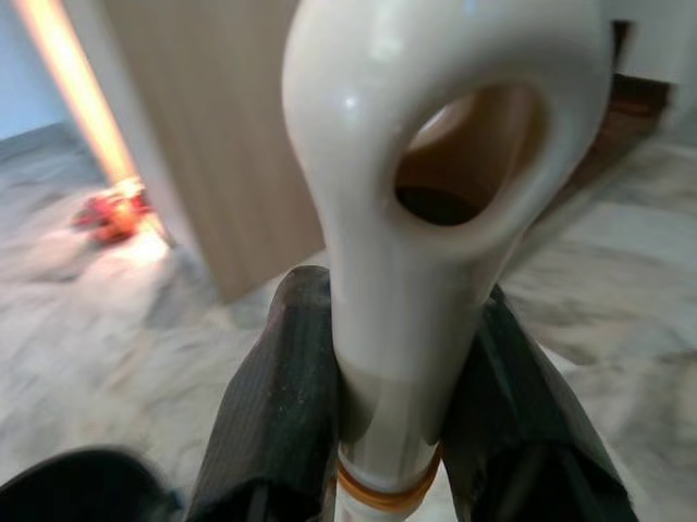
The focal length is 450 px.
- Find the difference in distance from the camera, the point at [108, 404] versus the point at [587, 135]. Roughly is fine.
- approximately 912 mm
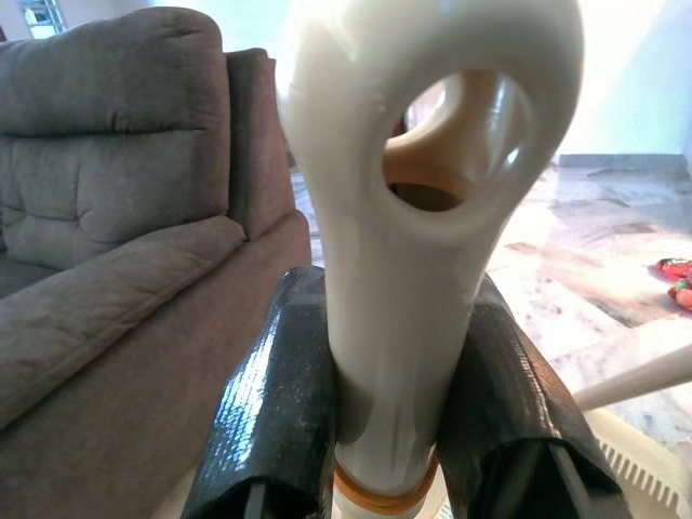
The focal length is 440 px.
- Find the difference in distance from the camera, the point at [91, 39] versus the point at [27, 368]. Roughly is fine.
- approximately 271 mm
